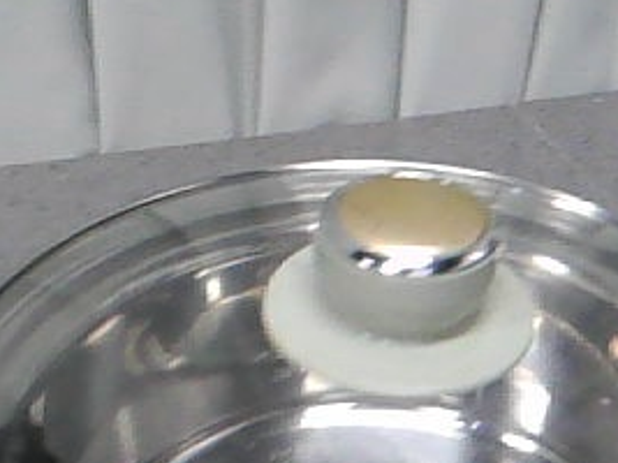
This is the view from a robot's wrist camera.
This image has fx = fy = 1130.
Is the round knob skinnier than 8.4 centimetres? (yes/no) -> yes
which way must the round knob travel sideways to end up centred in the photo? -> left
